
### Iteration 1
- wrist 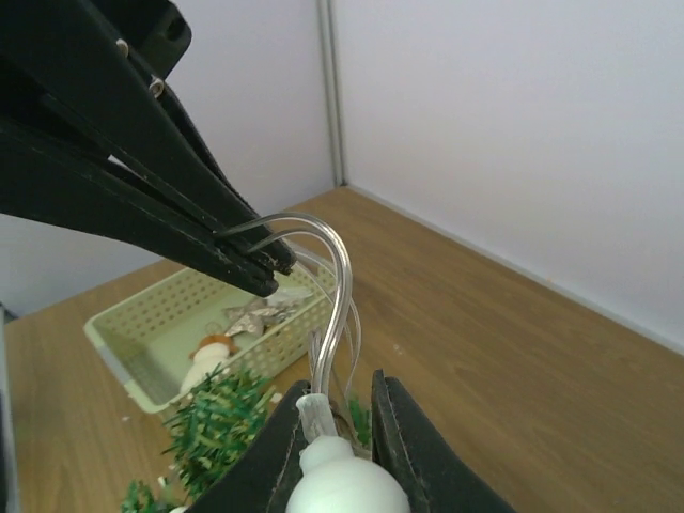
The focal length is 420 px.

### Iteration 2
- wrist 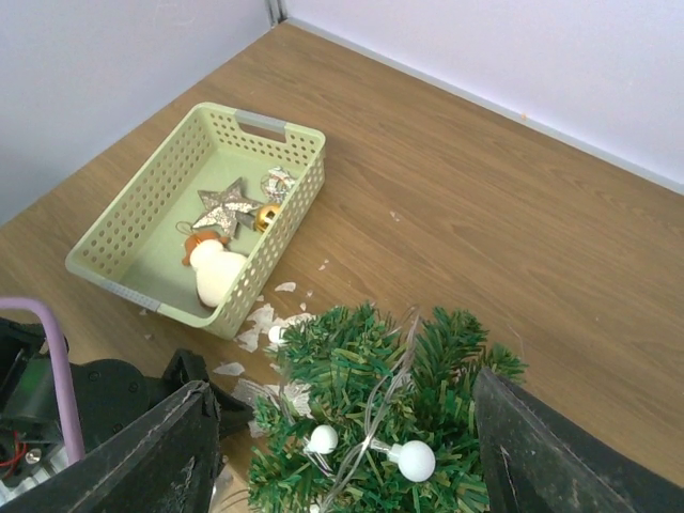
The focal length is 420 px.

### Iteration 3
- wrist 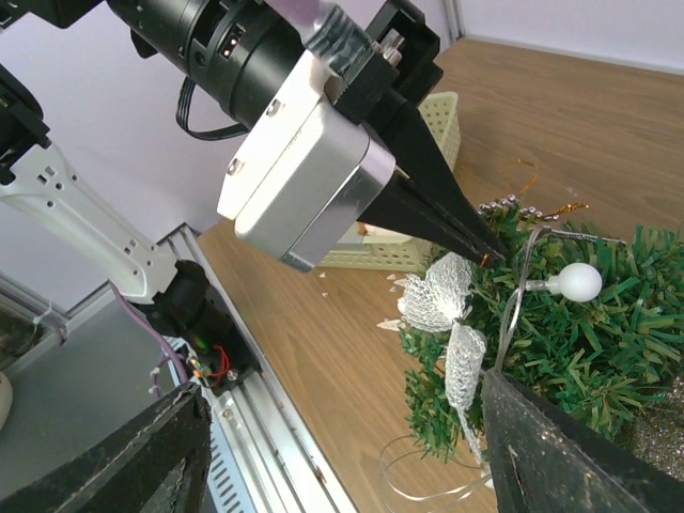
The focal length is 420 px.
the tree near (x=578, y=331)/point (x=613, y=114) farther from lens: Point (x=613, y=114)
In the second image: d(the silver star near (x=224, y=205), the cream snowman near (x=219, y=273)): 4.5 inches
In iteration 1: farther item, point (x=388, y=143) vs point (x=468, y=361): Point (x=388, y=143)
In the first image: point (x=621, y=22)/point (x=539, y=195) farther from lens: Point (x=539, y=195)
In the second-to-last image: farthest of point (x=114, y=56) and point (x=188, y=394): Point (x=114, y=56)
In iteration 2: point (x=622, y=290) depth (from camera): 19.6 inches
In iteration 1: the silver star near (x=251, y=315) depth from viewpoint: 24.2 inches
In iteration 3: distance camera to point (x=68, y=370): 27.4 inches
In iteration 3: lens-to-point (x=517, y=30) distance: 31.9 inches
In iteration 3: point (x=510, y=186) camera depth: 22.9 inches
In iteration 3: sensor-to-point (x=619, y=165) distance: 21.0 inches
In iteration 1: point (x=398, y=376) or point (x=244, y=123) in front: Point (x=398, y=376)
